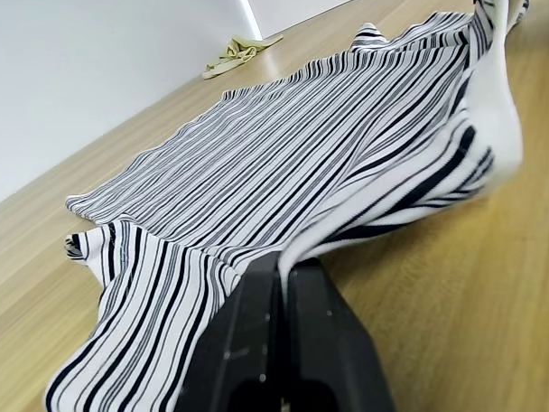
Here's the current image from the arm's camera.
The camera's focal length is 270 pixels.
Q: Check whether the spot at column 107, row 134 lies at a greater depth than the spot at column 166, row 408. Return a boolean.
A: true
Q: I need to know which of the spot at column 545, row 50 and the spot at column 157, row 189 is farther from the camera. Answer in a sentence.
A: Between the spot at column 545, row 50 and the spot at column 157, row 189, the more distant from the lens is the spot at column 157, row 189.
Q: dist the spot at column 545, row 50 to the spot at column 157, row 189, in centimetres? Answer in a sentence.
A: In the real scene, the spot at column 545, row 50 and the spot at column 157, row 189 are separated by 34.5 cm, point to point.
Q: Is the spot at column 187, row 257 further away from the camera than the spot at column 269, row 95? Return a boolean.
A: false
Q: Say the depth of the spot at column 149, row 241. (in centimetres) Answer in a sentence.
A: In this image, the depth of the spot at column 149, row 241 is roughly 17.7 cm.
